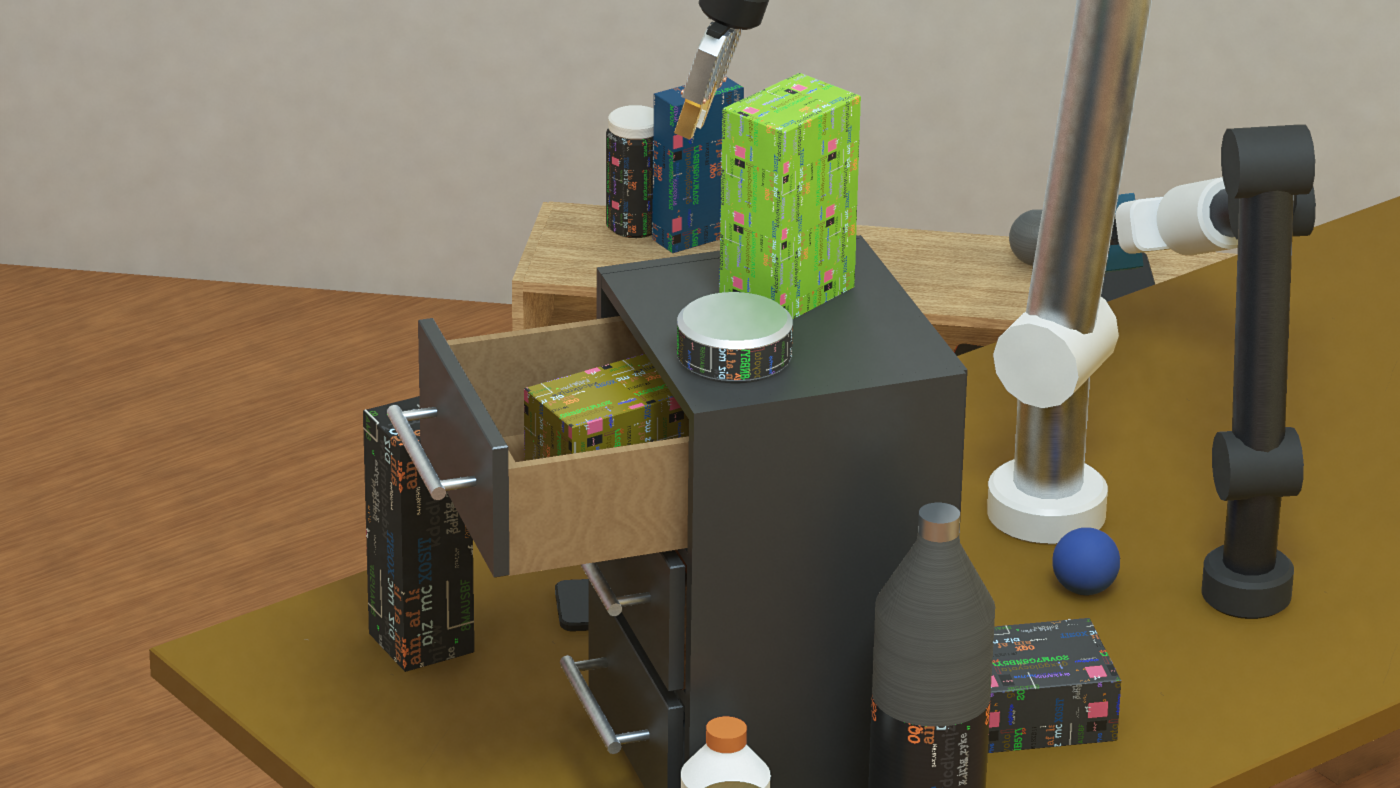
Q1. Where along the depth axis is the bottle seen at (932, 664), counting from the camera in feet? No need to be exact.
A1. 11 feet

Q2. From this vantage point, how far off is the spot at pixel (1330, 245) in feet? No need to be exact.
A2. 14 feet

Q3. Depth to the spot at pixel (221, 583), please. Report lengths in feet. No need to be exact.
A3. 18 feet

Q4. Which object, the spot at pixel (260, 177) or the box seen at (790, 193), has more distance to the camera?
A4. The spot at pixel (260, 177)

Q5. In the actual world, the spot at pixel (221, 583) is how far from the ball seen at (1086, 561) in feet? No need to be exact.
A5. 7 feet

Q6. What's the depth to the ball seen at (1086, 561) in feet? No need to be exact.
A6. 12 feet

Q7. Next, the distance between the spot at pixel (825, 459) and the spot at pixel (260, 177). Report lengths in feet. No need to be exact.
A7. 10 feet

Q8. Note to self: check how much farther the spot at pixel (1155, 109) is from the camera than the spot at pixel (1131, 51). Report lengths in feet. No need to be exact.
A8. 7 feet

